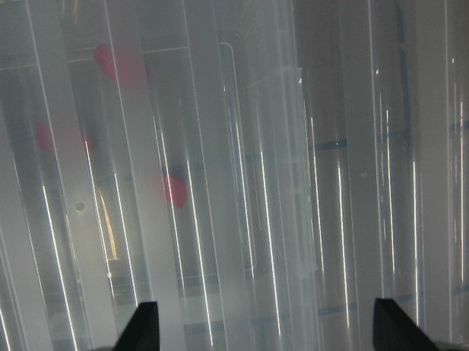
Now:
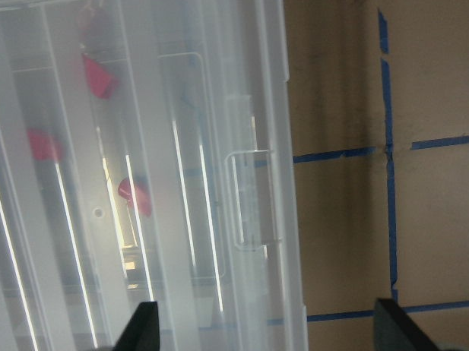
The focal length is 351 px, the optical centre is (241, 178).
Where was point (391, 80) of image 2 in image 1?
[407, 68]
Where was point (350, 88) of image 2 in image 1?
hidden
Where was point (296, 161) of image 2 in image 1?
[320, 148]
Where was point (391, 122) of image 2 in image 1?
[409, 108]
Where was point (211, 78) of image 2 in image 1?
[267, 51]
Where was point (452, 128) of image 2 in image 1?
[465, 112]
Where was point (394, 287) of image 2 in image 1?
hidden
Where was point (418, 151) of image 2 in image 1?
hidden
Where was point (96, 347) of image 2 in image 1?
hidden
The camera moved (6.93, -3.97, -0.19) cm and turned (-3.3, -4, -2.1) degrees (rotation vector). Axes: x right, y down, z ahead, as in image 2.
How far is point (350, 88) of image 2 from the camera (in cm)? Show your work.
In image 1: hidden, so can't triangulate
Estimated depth ≈ 44.3 cm
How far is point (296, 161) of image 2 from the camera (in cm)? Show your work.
In image 1: (320, 148)
Lens distortion: small
Corrected for the turn = (320, 148) rotated by (3.3, 4, 2.1) degrees = (348, 130)
Parallax in x = 348 - 296 = 52 px
Pixels from centre = 348 - 241 = 107 px
Depth = (focal length * move right - pixels from centre * move ahead) / parallax = (351 * 6.93 - 107 * (-0.19)) / 52 = (2432.43 - (-20.33)) / 52 = 2452.76 / 52 = 47.2 cm
